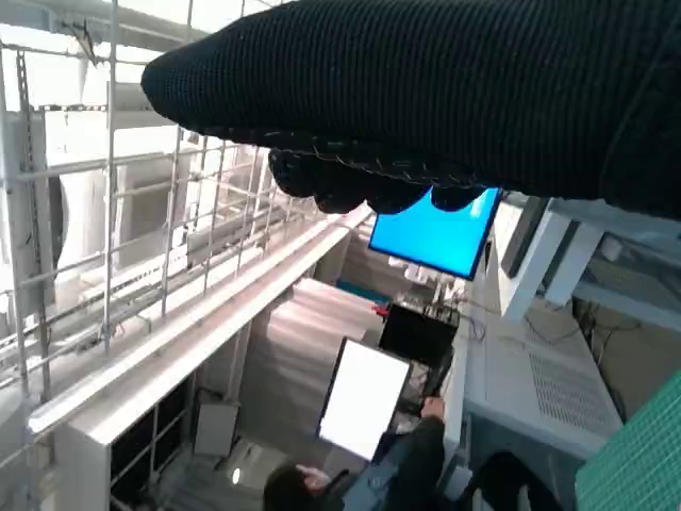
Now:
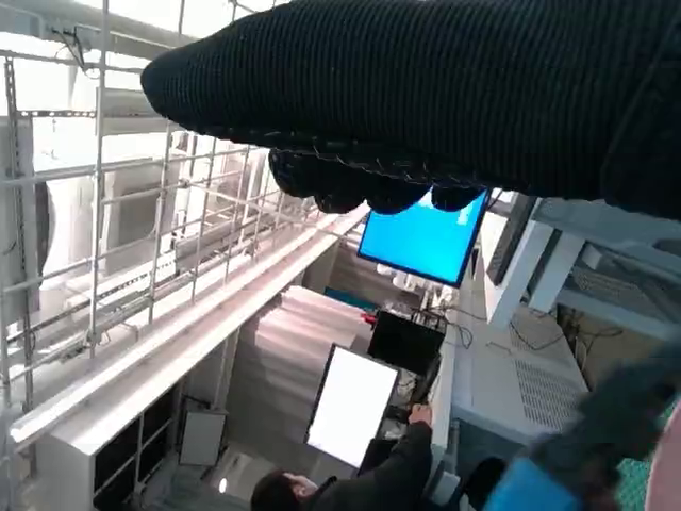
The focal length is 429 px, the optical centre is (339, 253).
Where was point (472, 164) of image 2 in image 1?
on the gripper
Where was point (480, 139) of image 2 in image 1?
on the gripper
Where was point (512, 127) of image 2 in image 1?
on the gripper
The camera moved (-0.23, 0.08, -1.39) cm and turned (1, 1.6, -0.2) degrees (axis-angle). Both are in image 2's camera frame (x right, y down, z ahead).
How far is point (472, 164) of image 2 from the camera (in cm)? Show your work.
Same point in image 1: it moves with the camera, so can't triangulate
Depth ≈ 6.2 cm
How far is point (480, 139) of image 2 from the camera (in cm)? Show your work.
Same point in image 1: it moves with the camera, so can't triangulate
Depth ≈ 6.0 cm
